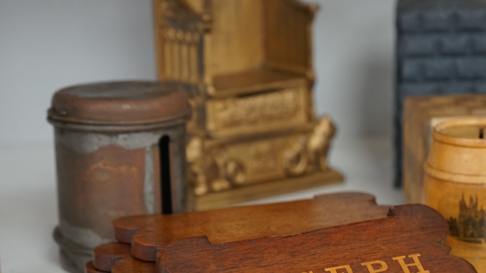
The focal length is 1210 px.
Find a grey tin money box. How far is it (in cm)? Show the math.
Position in the image: (116, 159)
Edges: (68, 269), (149, 82)
Size in the image = sqrt((149 - 68)^2 + (269 - 82)^2) = 204 px
Actual size ≈ 12.4 cm
Depth = focal length * actual size / size in the image = 1210 * 12.4 / 204 = 73.5 cm
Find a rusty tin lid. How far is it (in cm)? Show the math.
Position in the image: (120, 104)
Edges: (47, 112), (189, 103)
Size in the image = sqrt((189 - 47)^2 + (112 - 103)^2) = 142 px
Actual size ≈ 8.6 cm
Depth = focal length * actual size / size in the image = 1210 * 8.6 / 142 = 73.3 cm
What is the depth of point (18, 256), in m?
0.800
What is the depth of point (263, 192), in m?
0.923
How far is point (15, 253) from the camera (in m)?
0.806
